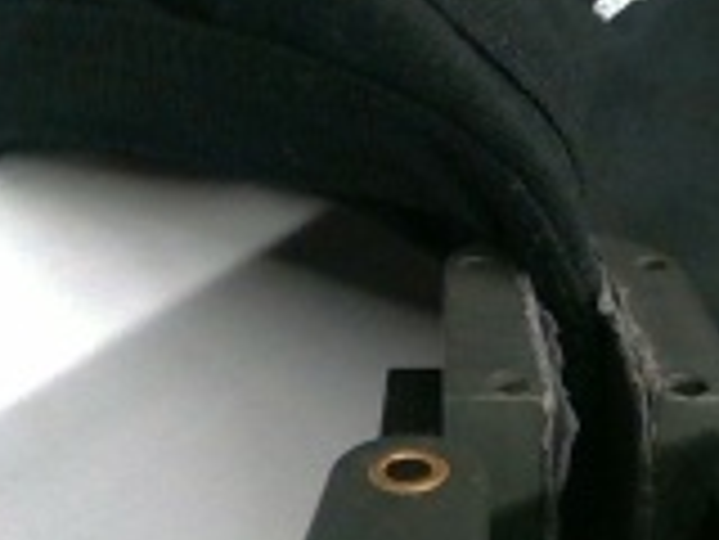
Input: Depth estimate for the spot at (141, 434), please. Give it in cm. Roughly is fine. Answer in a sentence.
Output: The distance between the lens and the spot at (141, 434) is 13 cm.
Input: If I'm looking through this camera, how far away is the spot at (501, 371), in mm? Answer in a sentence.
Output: Measured from the camera, the spot at (501, 371) is 81 mm away.
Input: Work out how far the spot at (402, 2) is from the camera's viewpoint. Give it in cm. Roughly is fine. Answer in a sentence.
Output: From the lens, the spot at (402, 2) is about 10 cm away.
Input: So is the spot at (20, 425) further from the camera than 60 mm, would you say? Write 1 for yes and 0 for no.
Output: 1
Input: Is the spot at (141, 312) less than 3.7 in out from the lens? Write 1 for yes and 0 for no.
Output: 0
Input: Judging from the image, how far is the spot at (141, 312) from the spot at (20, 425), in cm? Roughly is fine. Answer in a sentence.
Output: The spot at (141, 312) and the spot at (20, 425) are 2 cm apart.
